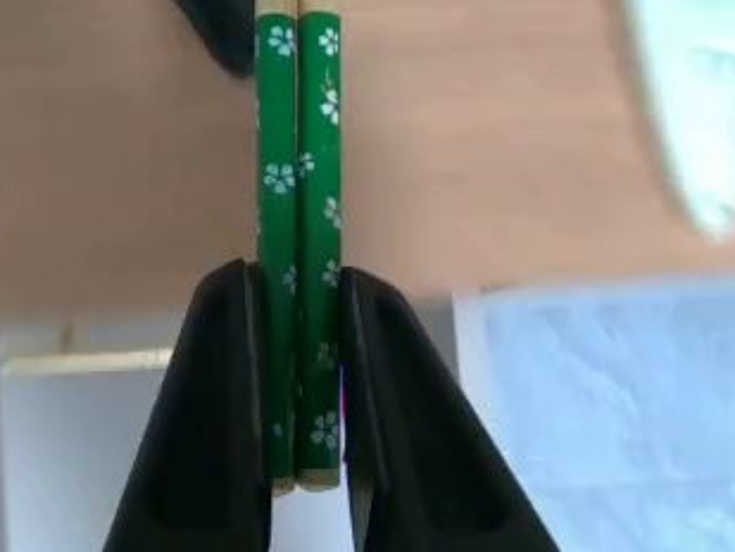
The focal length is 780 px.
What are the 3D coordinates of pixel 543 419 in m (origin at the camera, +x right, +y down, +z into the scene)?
(0.202, 0.171, 0.953)

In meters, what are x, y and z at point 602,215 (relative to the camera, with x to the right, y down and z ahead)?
(0.059, -0.015, 0.212)

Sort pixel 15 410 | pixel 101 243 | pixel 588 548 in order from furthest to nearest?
pixel 588 548
pixel 15 410
pixel 101 243

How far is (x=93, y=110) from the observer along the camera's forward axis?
0.20m

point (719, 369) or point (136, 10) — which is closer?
point (136, 10)

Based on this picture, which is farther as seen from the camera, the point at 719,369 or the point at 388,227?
the point at 719,369

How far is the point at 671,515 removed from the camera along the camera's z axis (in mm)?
980

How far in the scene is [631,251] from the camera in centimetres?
21.2

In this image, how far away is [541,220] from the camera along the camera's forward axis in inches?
8.21

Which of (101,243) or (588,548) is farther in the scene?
(588,548)

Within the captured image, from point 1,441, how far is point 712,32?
51.1cm

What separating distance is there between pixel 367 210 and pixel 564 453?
82.3 cm

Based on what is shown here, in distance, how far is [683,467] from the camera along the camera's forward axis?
985 mm

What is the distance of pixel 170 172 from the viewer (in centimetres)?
19.6

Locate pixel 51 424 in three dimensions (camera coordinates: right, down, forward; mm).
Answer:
(-233, 110, 540)

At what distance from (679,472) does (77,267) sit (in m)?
0.94

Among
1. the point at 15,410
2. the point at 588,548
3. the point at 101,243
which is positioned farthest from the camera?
the point at 588,548

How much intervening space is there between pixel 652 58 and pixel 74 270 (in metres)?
0.16

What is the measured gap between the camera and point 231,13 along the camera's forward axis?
202 mm

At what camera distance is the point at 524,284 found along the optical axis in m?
0.20

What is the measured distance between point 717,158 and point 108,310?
16.3cm

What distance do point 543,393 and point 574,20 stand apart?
30.60 inches

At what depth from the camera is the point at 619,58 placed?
0.722ft
